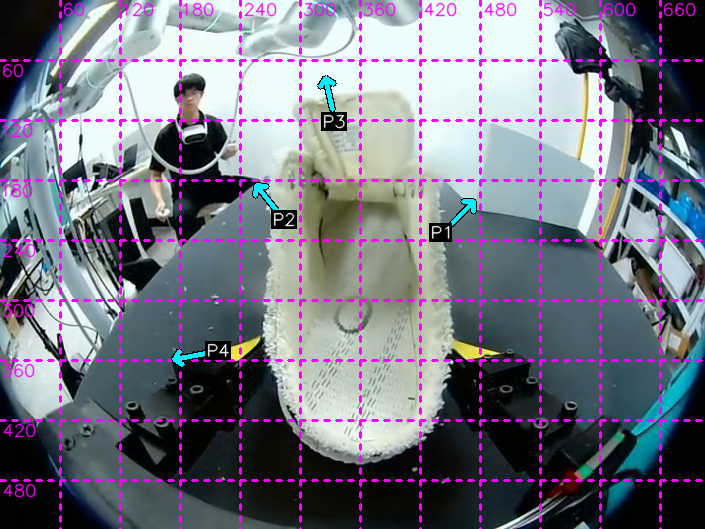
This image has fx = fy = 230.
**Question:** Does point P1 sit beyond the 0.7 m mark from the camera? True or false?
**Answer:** false

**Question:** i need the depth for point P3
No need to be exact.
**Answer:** 1.19 m

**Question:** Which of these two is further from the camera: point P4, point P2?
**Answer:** point P2

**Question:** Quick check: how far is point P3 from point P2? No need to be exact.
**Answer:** 1.34 m

